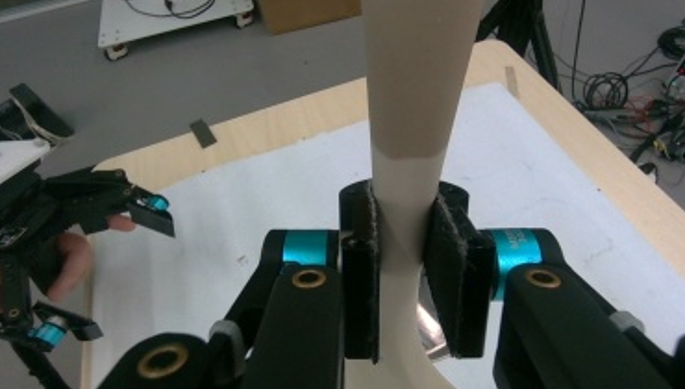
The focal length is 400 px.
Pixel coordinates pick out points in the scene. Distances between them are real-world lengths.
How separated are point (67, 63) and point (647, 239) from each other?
7.350 ft

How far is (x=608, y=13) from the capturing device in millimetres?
1724

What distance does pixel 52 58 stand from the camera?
1.914 m

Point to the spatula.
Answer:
(417,97)

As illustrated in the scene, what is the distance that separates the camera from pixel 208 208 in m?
0.444

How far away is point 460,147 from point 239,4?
5.680ft

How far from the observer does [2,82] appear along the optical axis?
183.9 centimetres

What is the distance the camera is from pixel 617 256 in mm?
355

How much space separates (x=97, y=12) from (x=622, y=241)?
255.9 centimetres

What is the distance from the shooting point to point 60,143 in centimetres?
155.0

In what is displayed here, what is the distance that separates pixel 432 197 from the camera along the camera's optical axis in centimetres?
9.3

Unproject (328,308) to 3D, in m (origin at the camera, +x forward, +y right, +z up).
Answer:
(0.060, -0.002, -0.017)

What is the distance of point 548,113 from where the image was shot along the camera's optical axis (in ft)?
1.629

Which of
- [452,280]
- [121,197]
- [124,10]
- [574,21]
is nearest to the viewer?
[452,280]

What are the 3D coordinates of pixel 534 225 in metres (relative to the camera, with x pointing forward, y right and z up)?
(0.384, 0.187, -0.030)

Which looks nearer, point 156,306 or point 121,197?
point 121,197

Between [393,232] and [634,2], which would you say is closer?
[393,232]

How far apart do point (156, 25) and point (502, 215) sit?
190.7cm
